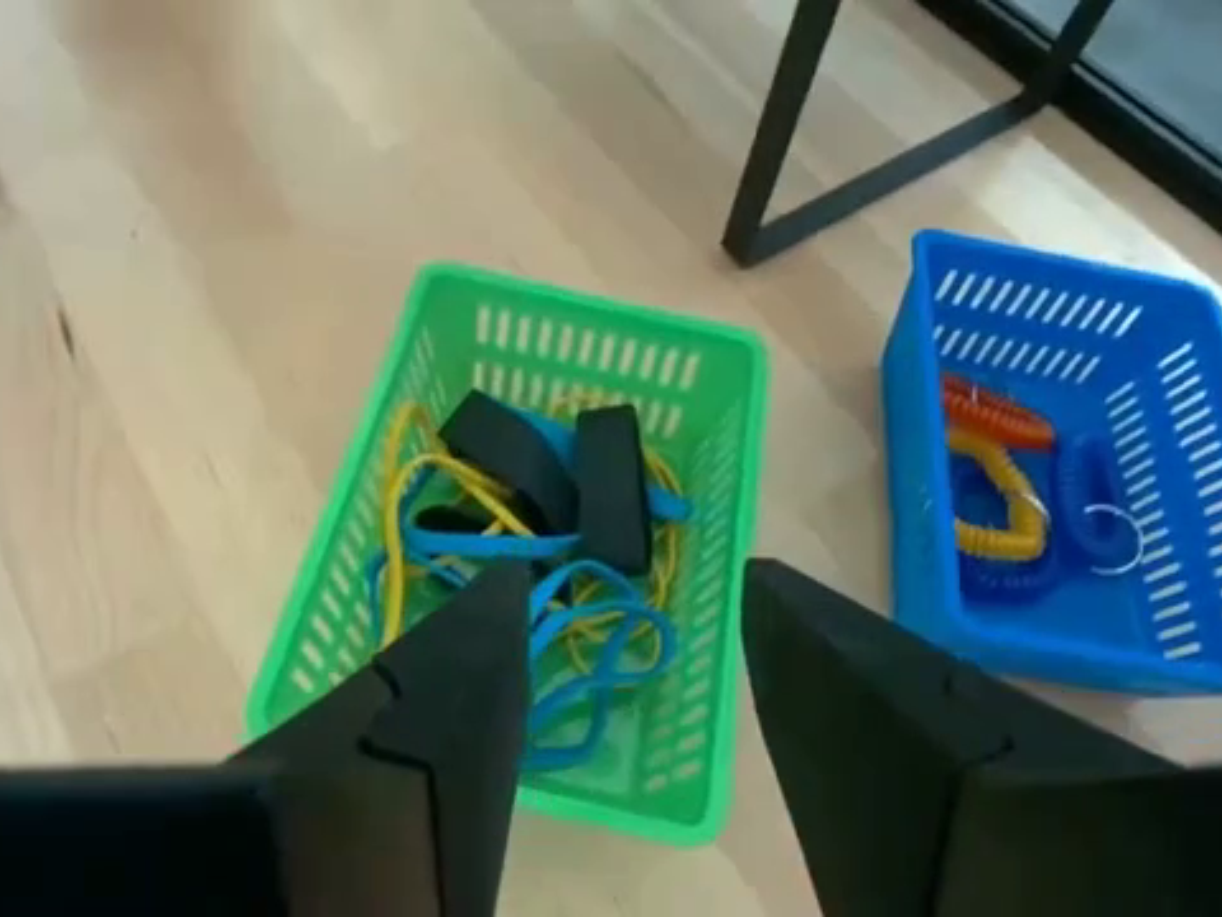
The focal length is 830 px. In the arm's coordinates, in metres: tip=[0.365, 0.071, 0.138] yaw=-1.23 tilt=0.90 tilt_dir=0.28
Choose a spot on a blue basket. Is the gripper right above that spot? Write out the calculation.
Blue basket: at (1095, 485)
Where the gripper would land: (567, 788)
Gap right in the image: about 0.197 m
Gap up in the image: about 0.107 m
Image right, in the arm's axes = (cos(yaw), sin(yaw)) = (cos(-1.23), sin(-1.23)) = (0.334, -0.942)
Image up, in the arm's axes = (-sin(yaw), cos(yaw)) = (0.942, 0.334)
Move = gap right * image right + gap up * image up = 0.197 * (0.334, -0.942) + 0.107 * (0.942, 0.334) = (0.167, -0.150) m
Target = tip + move = (0.365, 0.071) + (0.167, -0.150) = (0.532, -0.079) m
Distance to move = sqrt(0.167^2 + (-0.150)^2) = 0.224 m
Lined up (within 0.02 m)? 0.224 >= 0.02, so no
